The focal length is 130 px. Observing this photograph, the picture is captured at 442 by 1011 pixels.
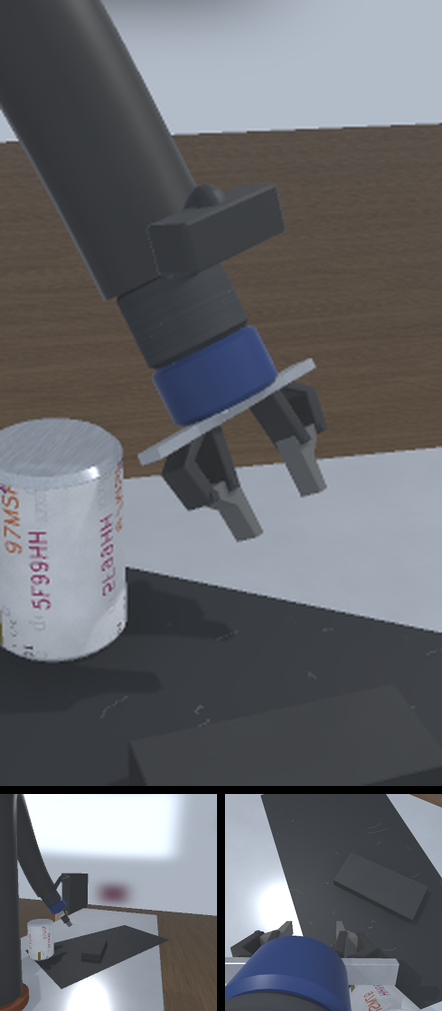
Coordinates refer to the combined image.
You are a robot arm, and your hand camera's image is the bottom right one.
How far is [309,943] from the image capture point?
66 mm

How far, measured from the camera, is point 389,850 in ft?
0.815

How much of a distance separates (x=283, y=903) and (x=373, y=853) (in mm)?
188

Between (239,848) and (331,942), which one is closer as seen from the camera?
(331,942)

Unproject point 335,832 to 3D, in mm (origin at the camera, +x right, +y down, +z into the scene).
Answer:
(5, -139, 269)

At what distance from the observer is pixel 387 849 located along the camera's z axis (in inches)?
9.81

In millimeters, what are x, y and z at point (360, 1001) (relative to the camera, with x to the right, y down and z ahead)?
(26, 94, 124)

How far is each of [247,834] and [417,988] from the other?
413 mm

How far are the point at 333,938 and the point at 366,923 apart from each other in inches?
2.35

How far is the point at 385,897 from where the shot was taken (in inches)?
8.01

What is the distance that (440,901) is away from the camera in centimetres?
21.5

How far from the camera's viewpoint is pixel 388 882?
210mm

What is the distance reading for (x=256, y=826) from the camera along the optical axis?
0.290 meters

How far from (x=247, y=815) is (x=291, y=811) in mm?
101

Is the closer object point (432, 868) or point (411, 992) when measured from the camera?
point (411, 992)

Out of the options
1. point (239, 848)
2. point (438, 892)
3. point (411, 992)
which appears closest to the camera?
point (411, 992)

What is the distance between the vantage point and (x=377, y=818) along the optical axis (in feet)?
0.886

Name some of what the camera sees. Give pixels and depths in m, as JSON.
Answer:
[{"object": "can", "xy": [385, 1008], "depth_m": 0.096}]
